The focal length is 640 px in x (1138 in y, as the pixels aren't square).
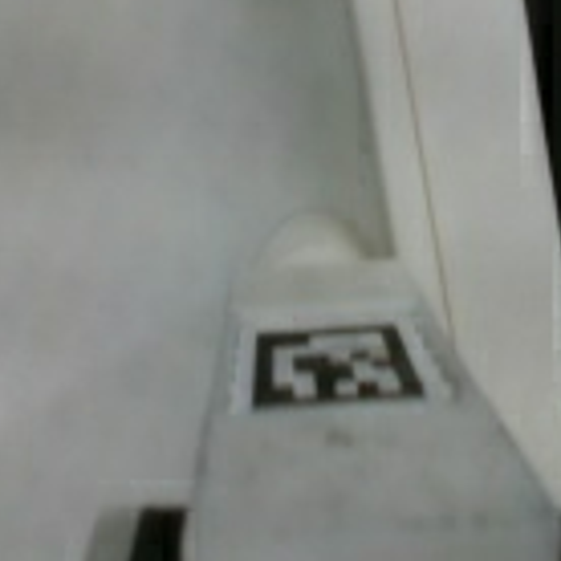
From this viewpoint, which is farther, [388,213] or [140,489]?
[140,489]

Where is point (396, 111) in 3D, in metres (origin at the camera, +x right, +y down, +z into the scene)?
(0.020, -0.016, 0.109)

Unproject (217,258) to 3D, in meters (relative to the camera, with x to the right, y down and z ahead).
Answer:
(-0.014, -0.003, 0.141)

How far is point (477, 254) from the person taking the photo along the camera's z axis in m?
0.110

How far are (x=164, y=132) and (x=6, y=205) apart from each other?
3.6 cm

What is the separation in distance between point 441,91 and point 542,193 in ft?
0.066

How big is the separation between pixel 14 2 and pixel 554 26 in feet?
0.375

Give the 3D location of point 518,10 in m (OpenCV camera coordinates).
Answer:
(0.040, -0.025, 0.106)

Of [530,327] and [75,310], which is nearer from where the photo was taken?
[530,327]

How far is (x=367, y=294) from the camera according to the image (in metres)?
0.102

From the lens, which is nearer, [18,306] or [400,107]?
[400,107]

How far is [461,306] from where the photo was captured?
11.2cm

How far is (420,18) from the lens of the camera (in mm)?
107

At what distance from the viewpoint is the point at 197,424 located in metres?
0.145

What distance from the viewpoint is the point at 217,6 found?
13.5 cm

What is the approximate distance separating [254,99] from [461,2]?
0.155 feet

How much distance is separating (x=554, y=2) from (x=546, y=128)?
15 millimetres

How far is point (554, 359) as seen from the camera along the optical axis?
0.366 ft

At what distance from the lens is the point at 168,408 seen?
145mm

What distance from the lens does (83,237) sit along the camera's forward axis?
14.2 centimetres

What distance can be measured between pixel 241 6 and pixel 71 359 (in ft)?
0.191
